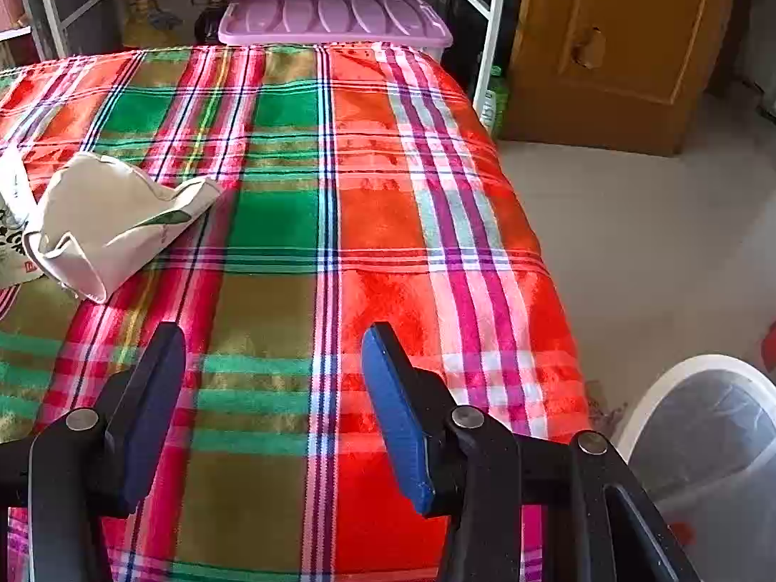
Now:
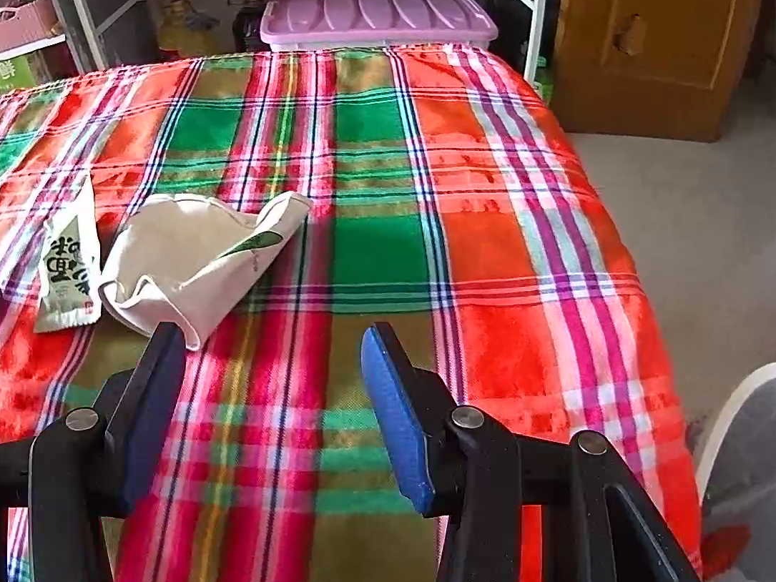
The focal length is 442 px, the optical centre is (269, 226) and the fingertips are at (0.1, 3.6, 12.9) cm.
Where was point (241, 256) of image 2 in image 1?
[154, 228]
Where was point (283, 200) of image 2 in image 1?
[198, 182]
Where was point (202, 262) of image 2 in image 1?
[119, 228]
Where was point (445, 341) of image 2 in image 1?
[325, 301]
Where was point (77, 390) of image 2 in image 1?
[0, 335]
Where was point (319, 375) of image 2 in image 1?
[205, 324]
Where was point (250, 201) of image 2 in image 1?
[167, 175]
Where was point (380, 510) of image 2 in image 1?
[249, 451]
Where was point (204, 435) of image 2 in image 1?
[100, 372]
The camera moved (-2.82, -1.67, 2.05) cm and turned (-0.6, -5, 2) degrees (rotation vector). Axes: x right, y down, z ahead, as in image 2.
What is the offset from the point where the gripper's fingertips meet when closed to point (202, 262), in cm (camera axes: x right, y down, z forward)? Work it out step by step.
In image 1: (119, 228)
Lens distortion: too large to triangulate
Depth by eye ≈ 18.1 cm
Right of the camera = (x − centre x) × depth ÷ focal length = (202 − 269) × 18.1 ÷ 442 = -2.7 cm
Down from the camera = (y − centre y) × depth ÷ focal length = (262 − 226) × 18.1 ÷ 442 = 1.5 cm
From the fingertips = (right, down, depth) − fingertips = (-2.7, 1.5, 18.1) − (0.1, 3.6, 12.9) = (-2.8, -2.1, 5.2) cm
Would closing now pinch that exact spot? no
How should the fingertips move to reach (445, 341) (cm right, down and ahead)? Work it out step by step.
In image 1: (325, 301)
Lens distortion: too large to triangulate
Depth by eye ≈ 15.9 cm
Right of the camera ≈ 6.9 cm
Down from the camera ≈ 4.5 cm
From the fingertips = (right, down, depth) − fingertips = (6.9, 4.5, 15.9) − (0.1, 3.6, 12.9) = (6.8, 0.9, 3.0) cm
Would closing now pinch that exact spot? no
